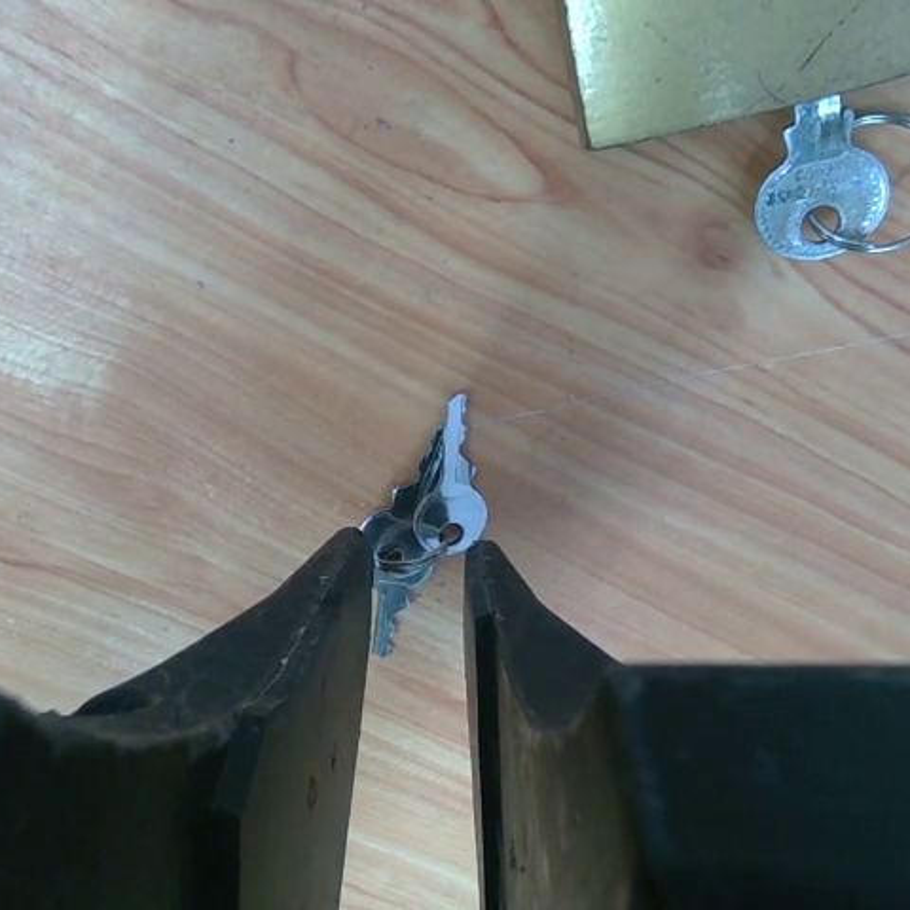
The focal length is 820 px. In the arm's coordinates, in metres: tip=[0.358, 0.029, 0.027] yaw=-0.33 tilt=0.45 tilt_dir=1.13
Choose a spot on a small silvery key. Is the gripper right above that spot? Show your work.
Small silvery key: at (429, 526)
Where the gripper would land: (414, 524)
Error right in the image ~ 0.003 m
Error up in the image ~ -0.001 m
Image right, in the arm's axes = (cos(yaw), sin(yaw)) = (cos(-0.33), sin(-0.33)) = (0.946, -0.324)
Image up, in the arm's axes = (-sin(yaw), cos(yaw)) = (0.324, 0.946)
Move = error right * image right + error up * image up = 0.003 * (0.946, -0.324) + (-0.001) * (0.324, 0.946) = (0.003, -0.002) m
Goal = tip + move = (0.358, 0.029) + (0.003, -0.002) = (0.361, 0.027) m
Length of the move = sqrt(0.003**2 + (-0.002)**2) = 0.004 m
Lined up (within 0.02 m)? 0.004 < 0.02, so yes
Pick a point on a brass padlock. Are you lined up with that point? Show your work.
Brass padlock: at (687, 65)
Where the gripper would land: (414, 524)
Error right in the image ~ 0.040 m
Error up in the image ~ 0.079 m
Image right, in the arm's axes = (cos(yaw), sin(yaw)) = (cos(-0.33), sin(-0.33)) = (0.946, -0.324)
Image up, in the arm's axes = (-sin(yaw), cos(yaw)) = (0.324, 0.946)
Move = error right * image right + error up * image up = 0.040 * (0.946, -0.324) + 0.079 * (0.324, 0.946) = (0.063, 0.062) m
Goal = tip + move = (0.358, 0.029) + (0.063, 0.062) = (0.421, 0.091) m
Length of the move = sqrt(0.063**2 + 0.062**2) = 0.088 m
Lined up (within 0.02 m)? 0.088 >= 0.02, so no
